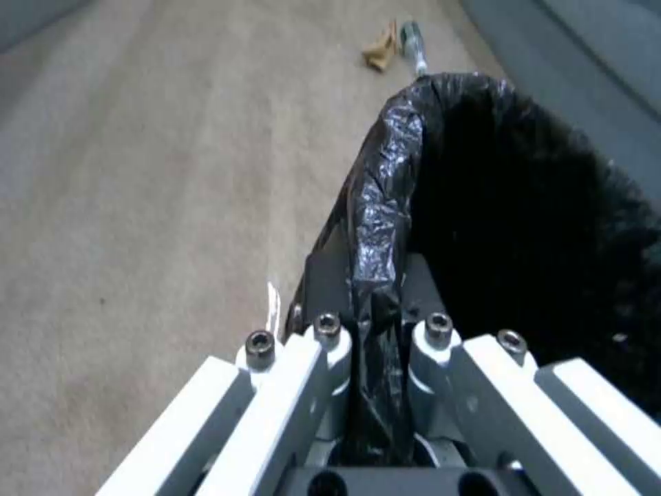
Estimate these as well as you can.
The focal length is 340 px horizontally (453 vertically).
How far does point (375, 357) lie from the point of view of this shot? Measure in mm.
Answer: The distance between the lens and point (375, 357) is 93 mm.
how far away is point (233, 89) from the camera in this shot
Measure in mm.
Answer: Relative to the camera, point (233, 89) sits at a depth of 744 mm.
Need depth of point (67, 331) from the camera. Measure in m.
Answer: From the viewpoint of this photo, point (67, 331) is 0.394 m away.
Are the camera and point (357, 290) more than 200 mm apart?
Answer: Nope
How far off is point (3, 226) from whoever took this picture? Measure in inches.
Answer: Point (3, 226) is at a depth of 17.7 in.
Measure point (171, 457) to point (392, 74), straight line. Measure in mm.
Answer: Point (171, 457) and point (392, 74) sit about 990 mm from each other.
